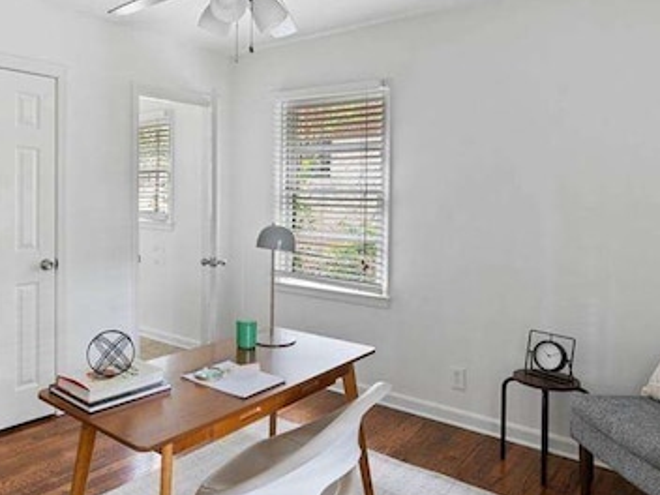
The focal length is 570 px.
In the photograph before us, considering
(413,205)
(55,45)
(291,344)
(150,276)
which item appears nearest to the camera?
(291,344)

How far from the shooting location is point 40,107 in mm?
3043

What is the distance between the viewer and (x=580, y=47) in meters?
3.11

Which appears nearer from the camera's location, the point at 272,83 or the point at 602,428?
the point at 602,428

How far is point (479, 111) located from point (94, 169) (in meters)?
2.35

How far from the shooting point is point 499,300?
3.45 metres

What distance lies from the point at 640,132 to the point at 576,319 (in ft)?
3.27

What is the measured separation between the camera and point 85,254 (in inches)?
133

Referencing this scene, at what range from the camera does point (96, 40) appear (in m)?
3.31

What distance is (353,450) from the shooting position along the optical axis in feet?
5.90

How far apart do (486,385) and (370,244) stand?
3.50 ft

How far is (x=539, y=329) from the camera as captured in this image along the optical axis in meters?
3.36

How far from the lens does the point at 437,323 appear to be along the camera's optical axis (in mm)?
3663

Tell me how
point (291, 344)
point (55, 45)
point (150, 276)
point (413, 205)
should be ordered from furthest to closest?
point (150, 276) → point (413, 205) → point (55, 45) → point (291, 344)

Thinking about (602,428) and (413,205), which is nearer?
(602,428)

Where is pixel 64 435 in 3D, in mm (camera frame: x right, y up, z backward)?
(-1491, -1053, -3081)

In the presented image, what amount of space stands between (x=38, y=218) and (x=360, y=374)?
2.32 metres

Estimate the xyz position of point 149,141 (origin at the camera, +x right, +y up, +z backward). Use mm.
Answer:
(-1630, 954, -4849)

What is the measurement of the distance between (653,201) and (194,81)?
2.92 metres

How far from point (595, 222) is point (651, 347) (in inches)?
25.4

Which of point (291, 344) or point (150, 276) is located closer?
point (291, 344)

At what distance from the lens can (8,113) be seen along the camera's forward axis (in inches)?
113

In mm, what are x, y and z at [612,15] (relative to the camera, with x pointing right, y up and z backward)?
(1387, 1173, -3014)
